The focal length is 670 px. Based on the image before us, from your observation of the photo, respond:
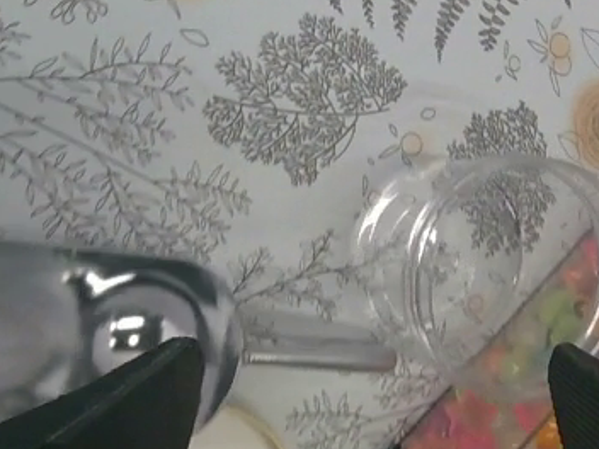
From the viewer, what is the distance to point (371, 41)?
0.249m

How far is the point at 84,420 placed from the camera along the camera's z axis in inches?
3.85

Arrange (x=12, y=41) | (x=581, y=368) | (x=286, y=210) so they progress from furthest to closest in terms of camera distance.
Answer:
(x=286, y=210) > (x=12, y=41) > (x=581, y=368)

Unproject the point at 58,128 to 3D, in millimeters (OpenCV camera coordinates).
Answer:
(-74, -30, 220)

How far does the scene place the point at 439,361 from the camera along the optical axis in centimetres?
27.1

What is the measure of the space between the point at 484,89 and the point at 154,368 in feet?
0.626

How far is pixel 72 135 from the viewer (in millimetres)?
222

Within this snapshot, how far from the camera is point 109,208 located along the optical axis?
8.93 inches

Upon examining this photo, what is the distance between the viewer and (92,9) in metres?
0.220

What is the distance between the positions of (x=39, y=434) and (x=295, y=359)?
0.536ft

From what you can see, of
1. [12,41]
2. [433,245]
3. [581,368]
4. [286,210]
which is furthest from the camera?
[433,245]

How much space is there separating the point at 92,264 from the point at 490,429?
0.561ft

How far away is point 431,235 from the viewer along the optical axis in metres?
0.264

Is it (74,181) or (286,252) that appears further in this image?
(286,252)

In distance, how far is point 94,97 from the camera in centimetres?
22.3

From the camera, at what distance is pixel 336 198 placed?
0.822ft

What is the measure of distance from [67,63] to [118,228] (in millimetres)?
53

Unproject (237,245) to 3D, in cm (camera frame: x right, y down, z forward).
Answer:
(-2.1, 0.8, 24.1)

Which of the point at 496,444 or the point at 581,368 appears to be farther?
the point at 496,444

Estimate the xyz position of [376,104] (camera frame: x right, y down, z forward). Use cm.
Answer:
(2.9, -4.5, 25.2)

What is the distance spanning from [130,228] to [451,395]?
0.143m

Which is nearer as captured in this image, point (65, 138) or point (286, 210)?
point (65, 138)

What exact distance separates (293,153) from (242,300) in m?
0.056
